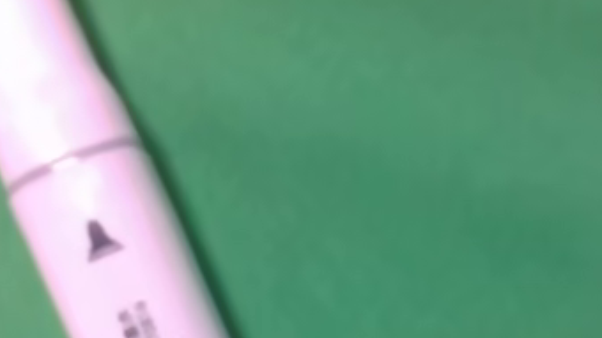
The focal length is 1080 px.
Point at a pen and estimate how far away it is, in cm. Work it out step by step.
Pixel: (98, 220)
Edge pixels: (68, 334), (199, 277)
Apparent span = sqrt((199 - 68)^2 + (334 - 277)^2) = 143 px
True span ≈ 1.6 cm
Depth = focal length * true span / apparent span = 1080 * 1.6 / 143 = 12.1 cm
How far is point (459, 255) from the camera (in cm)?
13.7
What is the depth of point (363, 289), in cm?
13.6
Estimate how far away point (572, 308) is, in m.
0.137
